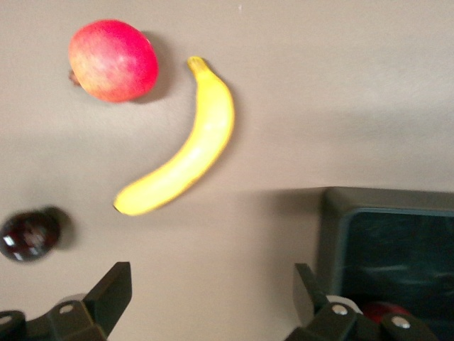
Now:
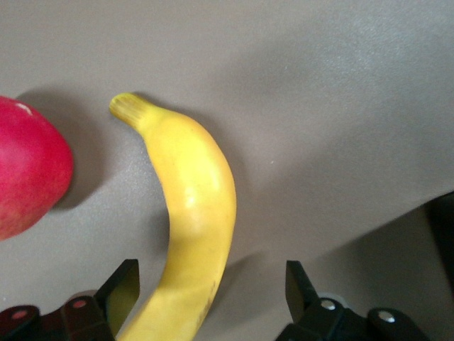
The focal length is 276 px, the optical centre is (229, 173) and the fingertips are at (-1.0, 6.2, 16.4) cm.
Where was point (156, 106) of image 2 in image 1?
[211, 71]
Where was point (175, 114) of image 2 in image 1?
[219, 80]
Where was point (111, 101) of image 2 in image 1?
[189, 58]
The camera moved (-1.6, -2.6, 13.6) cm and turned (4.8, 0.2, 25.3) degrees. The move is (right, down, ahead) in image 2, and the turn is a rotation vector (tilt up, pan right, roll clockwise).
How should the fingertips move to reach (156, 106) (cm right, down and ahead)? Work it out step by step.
Match in image 1: (211, 71)
Lens distortion: small
Without the rotation = (211, 71) rotated by (-4.8, -0.2, -25.3) degrees = (175, 113)
Parallax in x = 175 - 156 = 19 px
Pixels from centre = 175 - 229 = -54 px
Depth = (focal length * move right - pixels from centre * move ahead) / parallax = (276 * (-1.6) - (-54) * 13.6) / 19 = (-441.6 - (-734.4)) / 19 = 292.8 / 19 = 15.4 cm
Right of the camera = (x - centre x) * depth / focal length = (156 - 229) * 15.4 / 276 = -4.1 cm
Down from the camera = (y - centre y) * depth / focal length = (106 - 173) * 15.4 / 276 = -3.7 cm
Offset = (right, down, depth) - fingertips = (-4.1, -3.7, 15.4) - (-1.0, 6.2, 16.4) = (-3.1, -9.9, -1.0) cm
Between the fingers? no
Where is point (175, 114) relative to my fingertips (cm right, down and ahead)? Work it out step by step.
Match in image 1: (219, 80)
Lens distortion: small
Without the rotation = (219, 80) rotated by (-4.8, -0.2, -25.3) degrees = (185, 117)
Parallax in x = 185 - 175 = 10 px
Pixels from centre = 185 - 229 = -44 px
Depth = (focal length * move right - pixels from centre * move ahead) / parallax = (276 * (-1.6) - (-44) * 13.6) / 10 = (-441.6 - (-598.4)) / 10 = 156.8 / 10 = 15.7 cm
Right of the camera = (x - centre x) * depth / focal length = (175 - 229) * 15.7 / 276 = -3.1 cm
Down from the camera = (y - centre y) * depth / focal length = (114 - 173) * 15.7 / 276 = -3.4 cm
Offset = (right, down, depth) - fingertips = (-3.1, -3.4, 15.7) - (-1.0, 6.2, 16.4) = (-2.1, -9.6, -0.7) cm
Between the fingers? no
